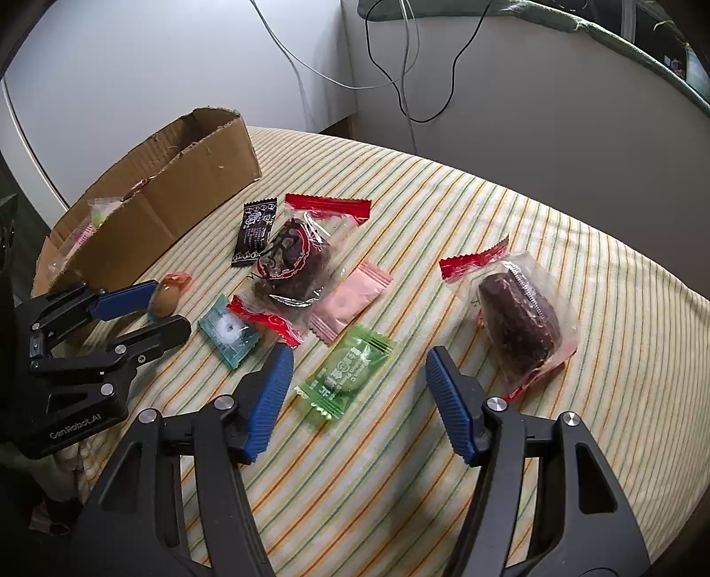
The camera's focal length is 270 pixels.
(1) how far the surface at x=467, y=382 from the surface at x=317, y=476
Round it. Tell me briefly.
Solution: Best guess: 8 cm.
(2) How far away from the viewer does the flat green candy packet @ x=349, y=371 sit? Round it. Tell me briefly.
Solution: Depth: 12 cm.
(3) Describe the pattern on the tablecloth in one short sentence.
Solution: The tablecloth has thin coloured stripes on a pale background.
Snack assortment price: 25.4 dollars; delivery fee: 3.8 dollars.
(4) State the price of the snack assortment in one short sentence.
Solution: The snack assortment costs 25.4 dollars.
(5) Give me the depth of the surface at x=317, y=476. Round it. Answer in a sentence.
Solution: I'd estimate 10 cm.
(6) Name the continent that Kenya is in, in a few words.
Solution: Africa
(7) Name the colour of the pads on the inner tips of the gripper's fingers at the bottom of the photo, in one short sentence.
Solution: The pads are blue.
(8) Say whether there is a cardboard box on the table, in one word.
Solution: Yes
